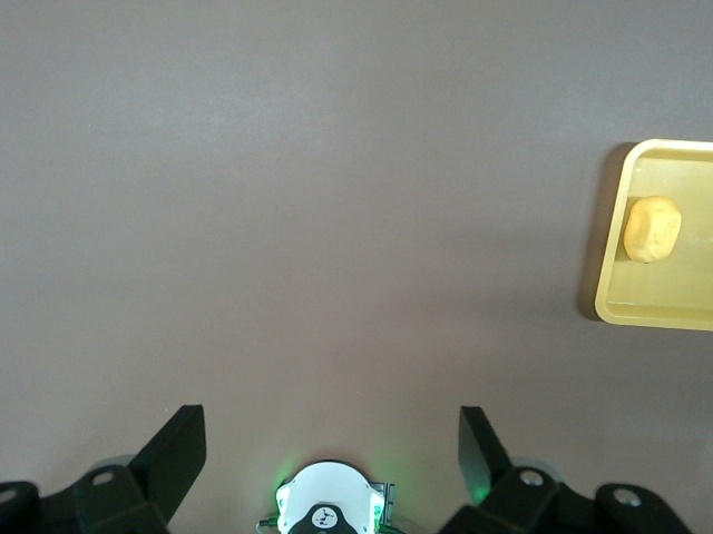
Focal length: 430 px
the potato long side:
8.9cm
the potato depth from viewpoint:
57.2cm
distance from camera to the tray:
63.3cm
